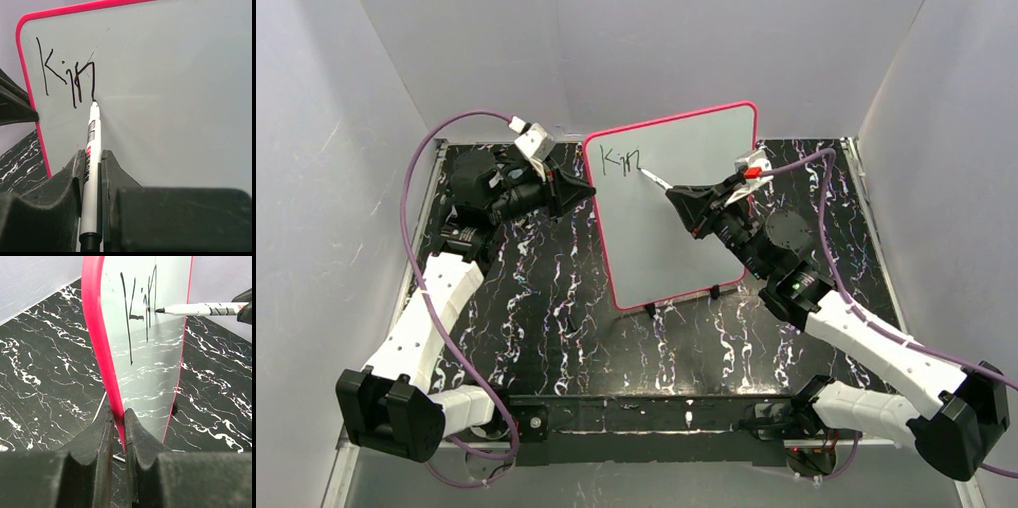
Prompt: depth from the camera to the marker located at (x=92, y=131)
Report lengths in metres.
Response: 0.161 metres

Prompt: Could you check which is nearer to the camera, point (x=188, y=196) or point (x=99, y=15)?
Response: point (x=188, y=196)

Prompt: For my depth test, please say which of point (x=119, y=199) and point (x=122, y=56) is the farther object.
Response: point (x=122, y=56)

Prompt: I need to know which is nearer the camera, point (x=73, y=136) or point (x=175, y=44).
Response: point (x=175, y=44)

